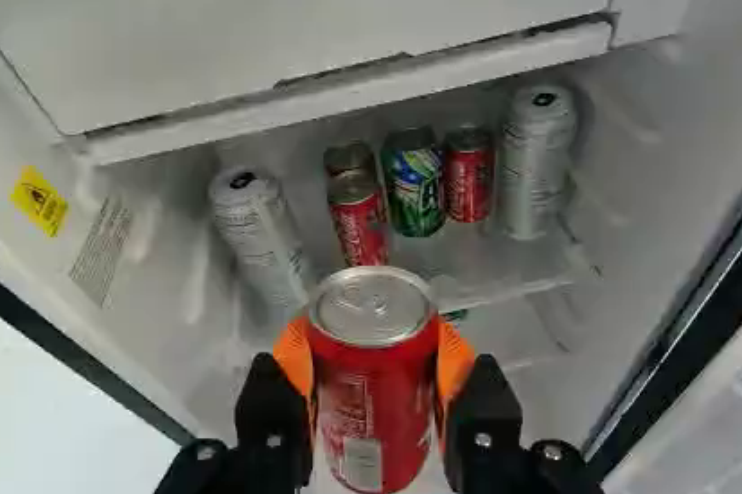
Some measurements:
To widen the gap between the tall white can at (x=541, y=124) and the red drink can at (x=353, y=193) by moving only the tall white can at (x=541, y=124), should it be shoved left or right in the image?
=> right
If crop_x is updated from the red drink can at (x=353, y=193)'s center x to the tall white can at (x=541, y=124)'s center x, does the crop move toward the left or right?
=> right
